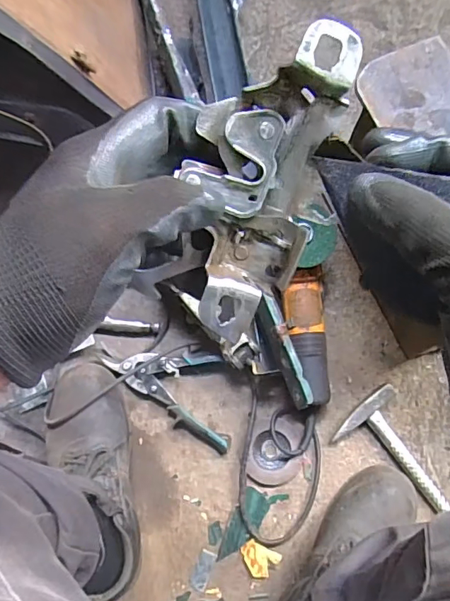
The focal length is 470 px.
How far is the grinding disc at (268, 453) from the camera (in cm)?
69.5
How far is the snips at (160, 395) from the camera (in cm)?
70.7
